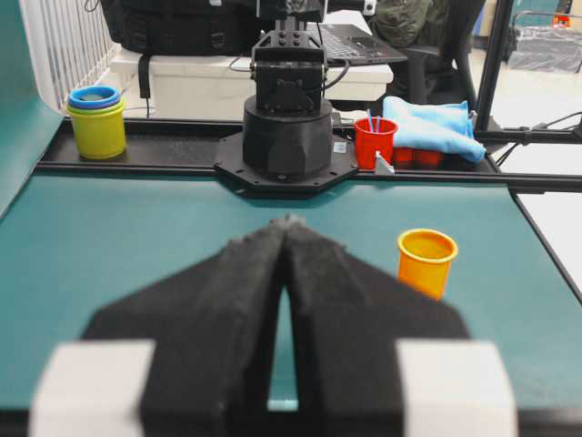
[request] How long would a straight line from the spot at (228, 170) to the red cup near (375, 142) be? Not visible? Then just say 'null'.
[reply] 21 cm
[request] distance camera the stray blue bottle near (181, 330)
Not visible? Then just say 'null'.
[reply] null
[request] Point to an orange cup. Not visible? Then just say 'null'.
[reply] (426, 260)
